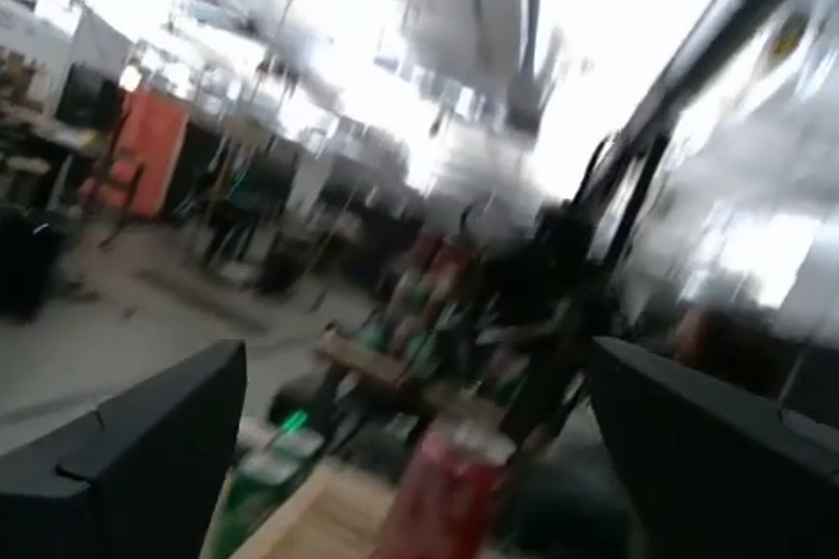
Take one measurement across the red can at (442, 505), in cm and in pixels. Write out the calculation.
True span ~ 6.5 cm
Edges: (397, 491), (490, 521)
Span in pixels = sqrt((490 - 397)**2 + (521 - 491)**2) = 98 px
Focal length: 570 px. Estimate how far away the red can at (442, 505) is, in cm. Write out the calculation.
Distance from the camera = focal length * true span / span in pixels = 570 * 6.5 / 98 = 37.8 cm
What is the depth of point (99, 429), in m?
0.069
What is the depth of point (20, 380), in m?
2.588
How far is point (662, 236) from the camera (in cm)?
478.7
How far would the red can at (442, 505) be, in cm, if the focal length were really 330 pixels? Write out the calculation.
Distance from the camera = focal length * true span / span in pixels = 330 * 6.5 / 98 = 21.9 cm
